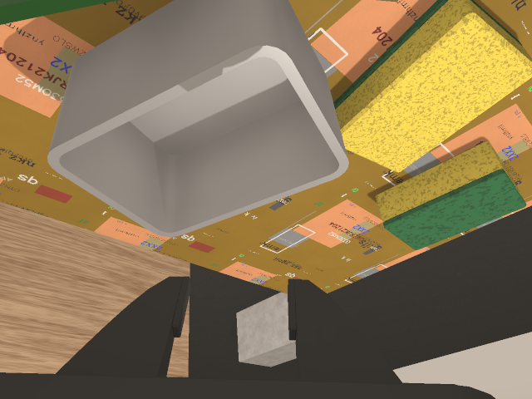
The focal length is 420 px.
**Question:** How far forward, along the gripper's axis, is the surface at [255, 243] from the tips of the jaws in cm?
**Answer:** 22.5

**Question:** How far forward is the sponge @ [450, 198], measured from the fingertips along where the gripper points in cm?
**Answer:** 17.1

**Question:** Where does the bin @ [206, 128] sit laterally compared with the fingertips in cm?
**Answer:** 3.5 to the left

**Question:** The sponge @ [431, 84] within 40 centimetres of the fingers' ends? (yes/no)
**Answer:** Yes.

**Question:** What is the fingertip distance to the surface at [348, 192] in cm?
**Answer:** 24.7

